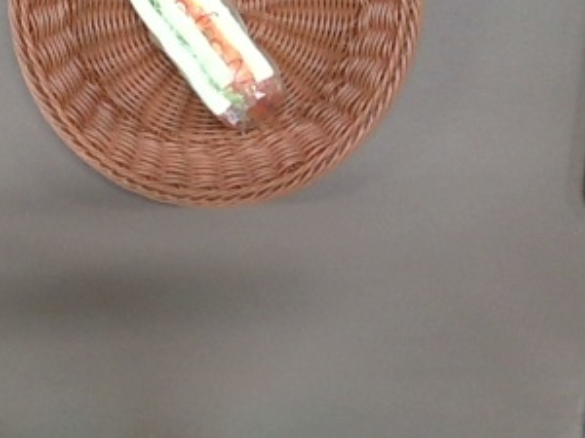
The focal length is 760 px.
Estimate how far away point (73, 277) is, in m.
0.659
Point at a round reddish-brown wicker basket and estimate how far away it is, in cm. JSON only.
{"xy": [80, 73], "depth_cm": 58.8}
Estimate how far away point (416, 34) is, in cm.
54.6
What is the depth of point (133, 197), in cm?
63.8
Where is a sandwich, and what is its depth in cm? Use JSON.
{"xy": [201, 34], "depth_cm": 50.4}
